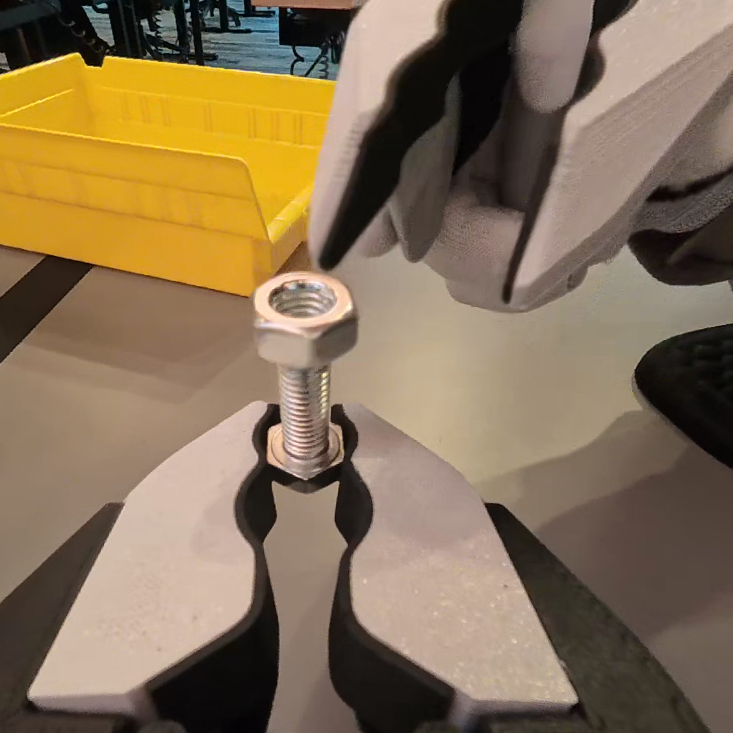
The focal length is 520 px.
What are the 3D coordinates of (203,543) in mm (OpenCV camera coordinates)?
(-27, 29, 78)

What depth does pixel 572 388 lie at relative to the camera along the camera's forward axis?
35.5cm

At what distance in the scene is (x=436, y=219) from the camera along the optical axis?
0.165 meters

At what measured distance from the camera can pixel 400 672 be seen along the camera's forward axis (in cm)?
6.1

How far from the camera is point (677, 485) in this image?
0.295m

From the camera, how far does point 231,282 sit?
1.319 feet

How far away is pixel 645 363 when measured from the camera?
14.26 inches

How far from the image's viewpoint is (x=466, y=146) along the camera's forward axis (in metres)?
0.167

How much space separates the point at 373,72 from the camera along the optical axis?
111mm

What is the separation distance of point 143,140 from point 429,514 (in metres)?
0.588

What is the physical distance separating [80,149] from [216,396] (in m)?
0.194

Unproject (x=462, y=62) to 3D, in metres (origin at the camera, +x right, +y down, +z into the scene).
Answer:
(0.020, -0.067, 0.137)

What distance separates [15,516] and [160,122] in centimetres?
44.5

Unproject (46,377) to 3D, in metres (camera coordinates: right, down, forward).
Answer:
(-0.207, 0.009, 0.318)

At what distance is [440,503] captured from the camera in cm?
9.3

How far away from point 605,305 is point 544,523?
0.234 meters
